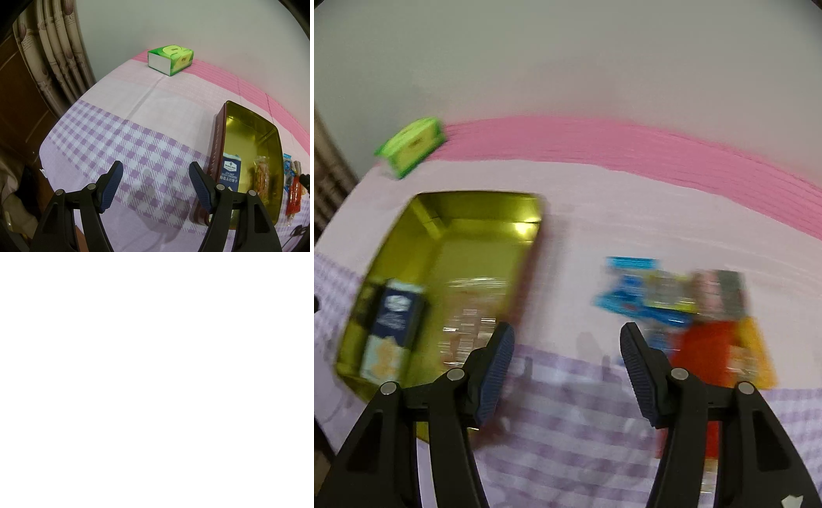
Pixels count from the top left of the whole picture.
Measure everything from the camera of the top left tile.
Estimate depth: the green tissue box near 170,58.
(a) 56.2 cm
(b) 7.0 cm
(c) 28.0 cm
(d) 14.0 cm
(c) 28.0 cm

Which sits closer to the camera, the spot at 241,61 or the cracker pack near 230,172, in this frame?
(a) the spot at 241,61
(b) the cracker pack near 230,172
(b) the cracker pack near 230,172

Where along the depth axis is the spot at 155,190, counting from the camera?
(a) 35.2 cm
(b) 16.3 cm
(b) 16.3 cm

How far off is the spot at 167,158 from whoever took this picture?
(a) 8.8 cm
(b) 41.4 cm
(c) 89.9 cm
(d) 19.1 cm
(d) 19.1 cm

